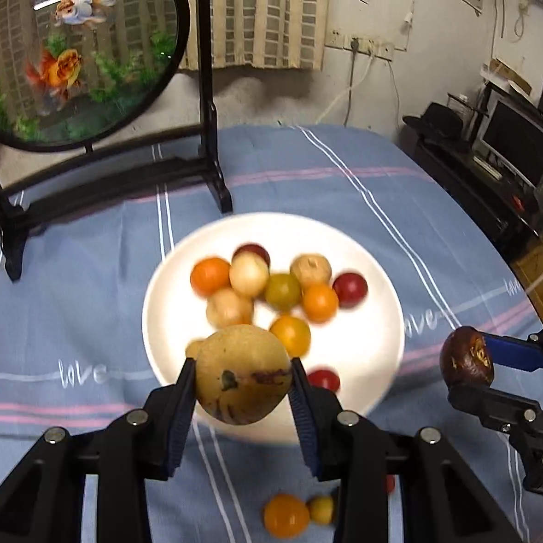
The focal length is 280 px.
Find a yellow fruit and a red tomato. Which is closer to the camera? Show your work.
Yellow fruit: at (242, 364), depth ≈ 10.1 cm
Red tomato: at (350, 285), depth ≈ 26.6 cm
Compare the depths: 10.1 < 26.6
Closer to the camera: yellow fruit
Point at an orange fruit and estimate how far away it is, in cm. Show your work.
Pixel: (209, 275)
Endpoints: (202, 259), (218, 289)
Apparent size = √((218 - 202)² + (289 - 259)²) = 34 px
True size ≈ 3.3 cm
Distance from the camera = focal length × true size / apparent size = 280 × 3.3 / 34 = 27.2 cm
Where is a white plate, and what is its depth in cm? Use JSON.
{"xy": [362, 344], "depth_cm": 26.3}
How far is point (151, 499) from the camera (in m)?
0.182
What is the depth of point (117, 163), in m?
0.466
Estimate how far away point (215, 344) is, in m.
0.109
